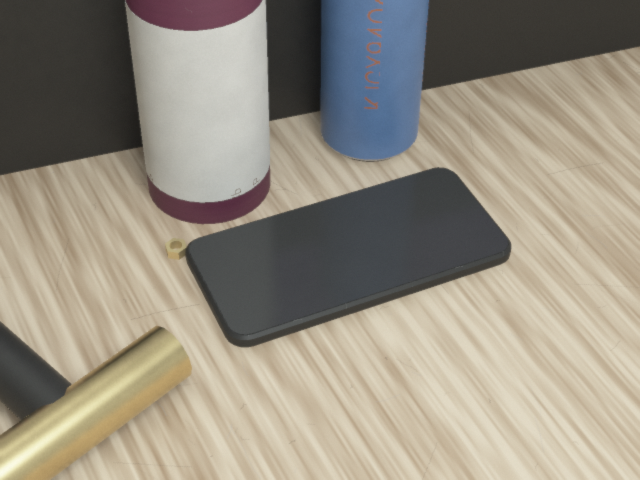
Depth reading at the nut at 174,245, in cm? 58.5 cm.
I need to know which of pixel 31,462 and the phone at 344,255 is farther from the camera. The phone at 344,255.
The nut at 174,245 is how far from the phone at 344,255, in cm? 8.4 cm.
